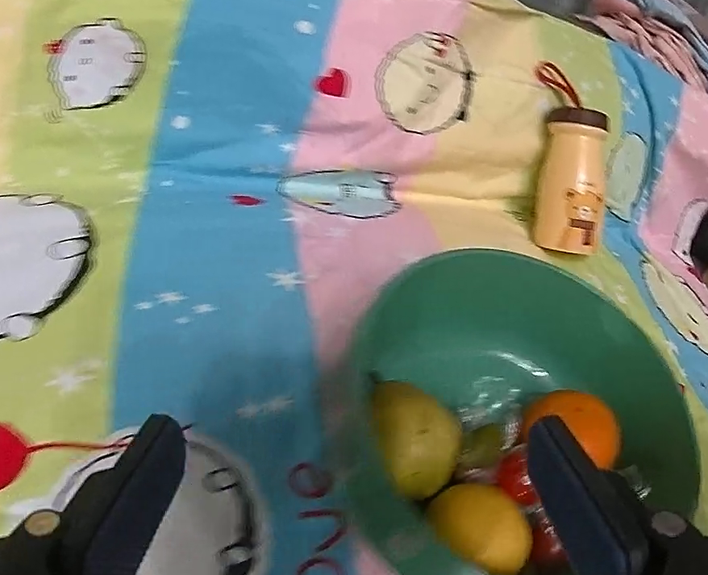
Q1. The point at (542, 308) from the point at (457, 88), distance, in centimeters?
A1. 22.3 centimeters

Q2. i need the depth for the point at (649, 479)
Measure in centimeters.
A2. 23.9 centimeters

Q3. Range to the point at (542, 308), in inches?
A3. 12.0 inches

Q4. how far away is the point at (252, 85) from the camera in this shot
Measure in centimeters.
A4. 36.7 centimeters

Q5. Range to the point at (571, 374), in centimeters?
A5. 31.2 centimeters

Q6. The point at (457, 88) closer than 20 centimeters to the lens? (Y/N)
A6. N

